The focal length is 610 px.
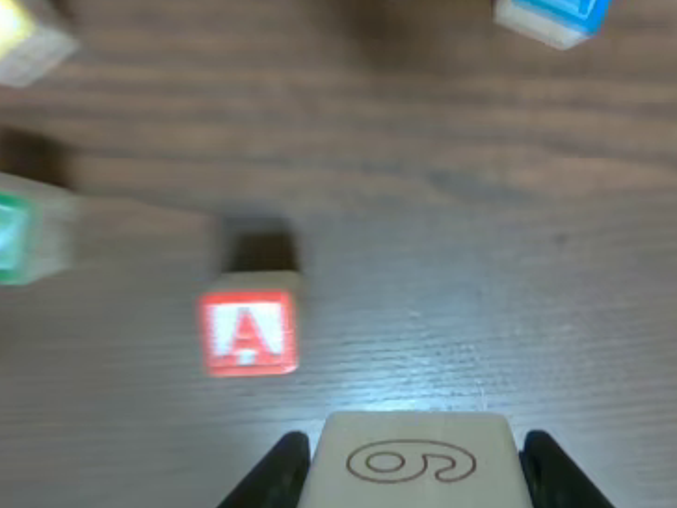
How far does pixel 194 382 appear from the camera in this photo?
246 mm

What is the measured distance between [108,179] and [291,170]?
0.067m

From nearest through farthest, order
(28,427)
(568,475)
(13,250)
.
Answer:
(568,475) → (13,250) → (28,427)

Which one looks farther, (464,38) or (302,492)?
(464,38)

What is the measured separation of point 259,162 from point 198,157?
22 millimetres

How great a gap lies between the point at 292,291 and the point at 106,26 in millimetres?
114

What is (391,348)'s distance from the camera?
0.780 ft

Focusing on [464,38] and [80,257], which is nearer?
[464,38]

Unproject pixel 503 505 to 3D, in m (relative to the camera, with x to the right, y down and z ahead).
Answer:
(0.020, 0.031, 0.072)

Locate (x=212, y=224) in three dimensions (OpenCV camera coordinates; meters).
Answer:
(-0.046, -0.011, 0.233)

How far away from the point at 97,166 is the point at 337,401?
12.7cm

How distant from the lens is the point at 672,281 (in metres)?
0.225

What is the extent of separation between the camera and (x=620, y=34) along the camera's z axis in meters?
0.209

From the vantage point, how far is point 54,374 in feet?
0.818

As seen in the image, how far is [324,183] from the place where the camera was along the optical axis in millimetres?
227

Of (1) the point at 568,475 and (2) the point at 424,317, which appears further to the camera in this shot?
(2) the point at 424,317

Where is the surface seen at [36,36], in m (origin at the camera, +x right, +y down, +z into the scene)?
(-0.095, -0.069, 0.202)

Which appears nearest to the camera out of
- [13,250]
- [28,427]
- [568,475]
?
[568,475]

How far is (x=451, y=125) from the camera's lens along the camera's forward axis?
0.721 ft

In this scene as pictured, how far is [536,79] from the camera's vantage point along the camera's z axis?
0.703 ft

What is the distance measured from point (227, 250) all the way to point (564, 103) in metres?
0.137

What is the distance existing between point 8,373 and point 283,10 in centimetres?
17.5

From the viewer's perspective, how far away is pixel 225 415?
0.248m
